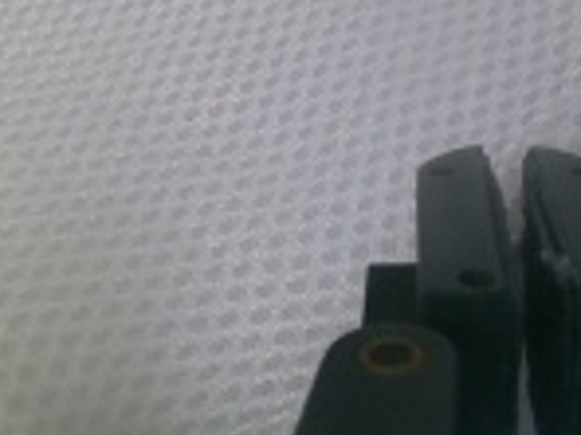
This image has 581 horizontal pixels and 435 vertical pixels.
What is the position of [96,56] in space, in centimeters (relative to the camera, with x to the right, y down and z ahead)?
(-3.2, -2.7, 15.0)

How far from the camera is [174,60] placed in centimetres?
14.5

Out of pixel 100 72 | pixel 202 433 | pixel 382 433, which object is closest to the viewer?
pixel 382 433

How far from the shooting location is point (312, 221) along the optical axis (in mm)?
115

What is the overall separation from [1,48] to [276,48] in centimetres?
4.8

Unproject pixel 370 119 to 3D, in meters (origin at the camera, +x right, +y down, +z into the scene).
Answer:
(0.012, -0.015, 0.127)

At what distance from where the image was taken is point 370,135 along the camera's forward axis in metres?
0.124

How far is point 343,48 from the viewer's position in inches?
5.47

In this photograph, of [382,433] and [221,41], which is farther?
[221,41]

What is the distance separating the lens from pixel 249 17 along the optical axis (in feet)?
0.492

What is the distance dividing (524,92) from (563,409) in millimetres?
58

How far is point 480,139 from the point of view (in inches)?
4.62

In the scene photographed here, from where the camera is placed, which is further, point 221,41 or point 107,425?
point 221,41

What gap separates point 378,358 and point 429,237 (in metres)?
0.017

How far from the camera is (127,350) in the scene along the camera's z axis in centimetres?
10.6

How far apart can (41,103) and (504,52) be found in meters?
0.074

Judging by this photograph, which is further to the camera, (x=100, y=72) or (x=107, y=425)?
(x=100, y=72)

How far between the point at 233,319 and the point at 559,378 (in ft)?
0.141

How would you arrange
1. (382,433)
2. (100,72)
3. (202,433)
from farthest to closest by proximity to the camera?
(100,72), (202,433), (382,433)

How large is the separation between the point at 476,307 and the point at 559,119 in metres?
0.048

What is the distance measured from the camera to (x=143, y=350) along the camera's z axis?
106 millimetres

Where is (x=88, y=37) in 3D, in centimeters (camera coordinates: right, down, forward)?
(-3.4, -3.1, 15.3)

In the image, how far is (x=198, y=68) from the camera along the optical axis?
0.470ft
